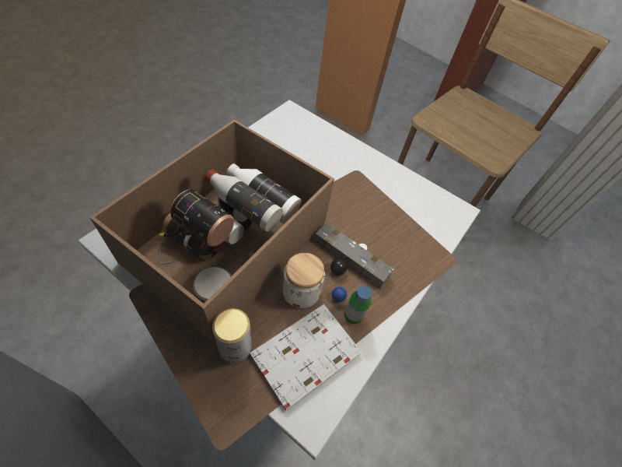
Okay, the bottle at pixel (x=267, y=190) versus the point at (x=166, y=286): which one's closer to the camera? Tell me briefly. -> Closer: the point at (x=166, y=286)
Depth estimate for the point at (x=313, y=335), please. Tell me briefly. -> Roughly 78.8 centimetres.
In this picture, how far from the camera is the can at pixel (x=201, y=217)? Tell me briefly. -> About 72.3 centimetres.
